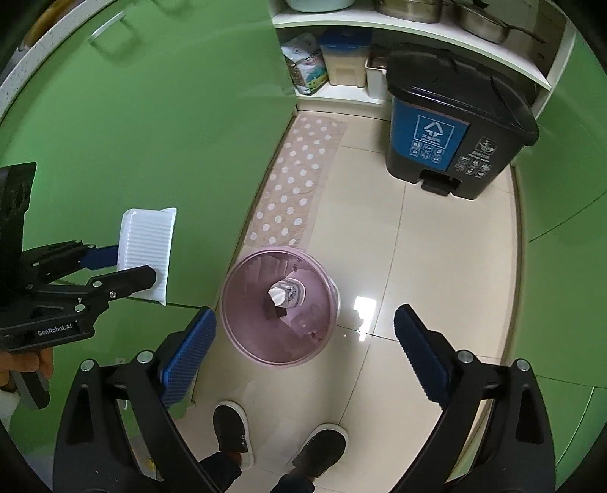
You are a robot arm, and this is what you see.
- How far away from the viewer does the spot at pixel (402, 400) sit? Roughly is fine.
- 51 centimetres
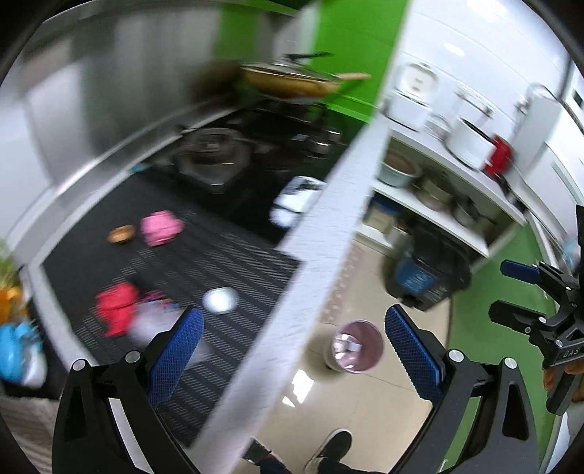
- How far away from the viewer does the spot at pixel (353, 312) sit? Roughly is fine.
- 112 centimetres
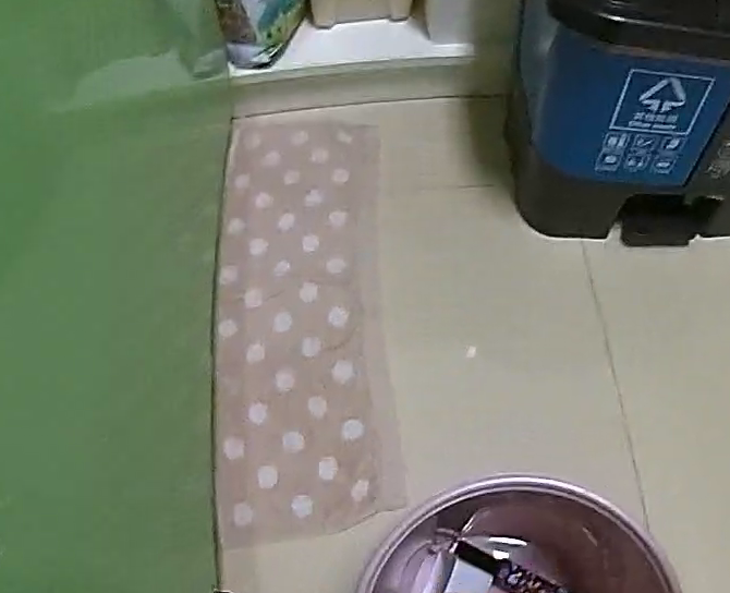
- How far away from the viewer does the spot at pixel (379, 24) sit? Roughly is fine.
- 93 centimetres
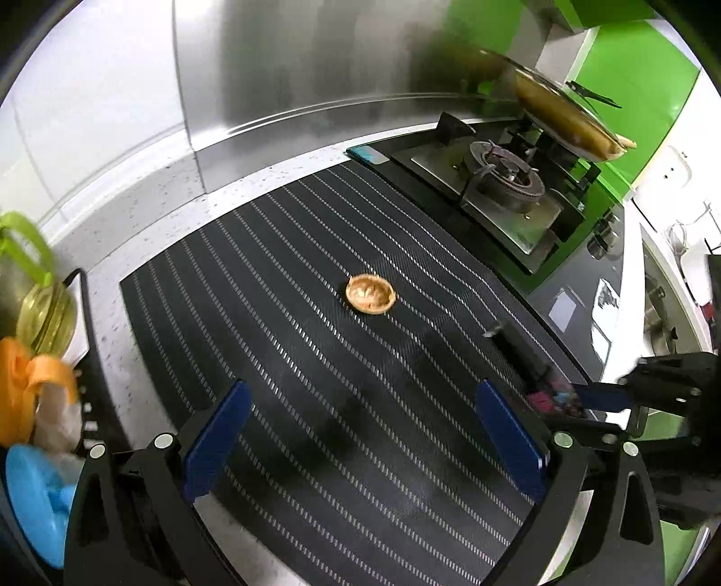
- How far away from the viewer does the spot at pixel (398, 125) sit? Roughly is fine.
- 37 centimetres
